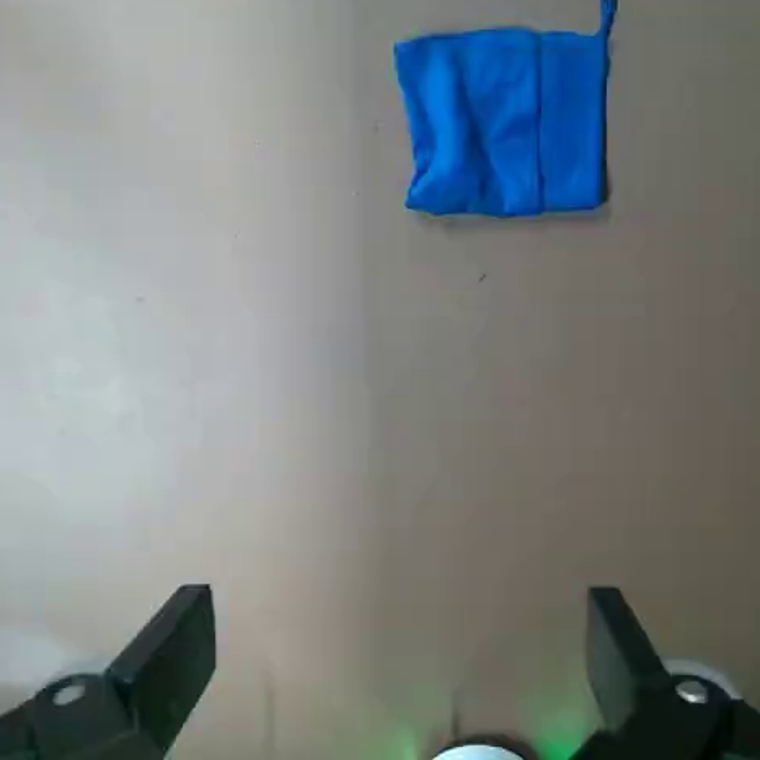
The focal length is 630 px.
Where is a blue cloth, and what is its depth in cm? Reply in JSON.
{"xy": [504, 103], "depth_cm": 52.8}
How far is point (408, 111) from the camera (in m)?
0.53
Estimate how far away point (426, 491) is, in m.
0.62
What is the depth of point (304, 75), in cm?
53.3
